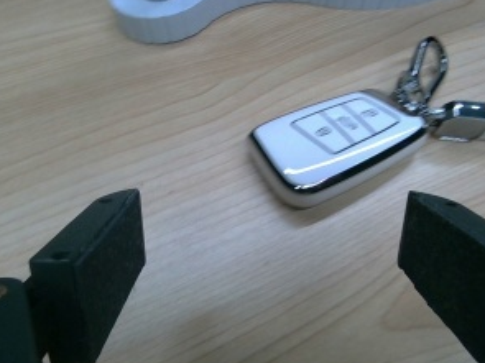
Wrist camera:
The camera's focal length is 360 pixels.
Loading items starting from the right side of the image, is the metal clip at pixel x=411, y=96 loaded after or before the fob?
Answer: before
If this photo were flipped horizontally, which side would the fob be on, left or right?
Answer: left
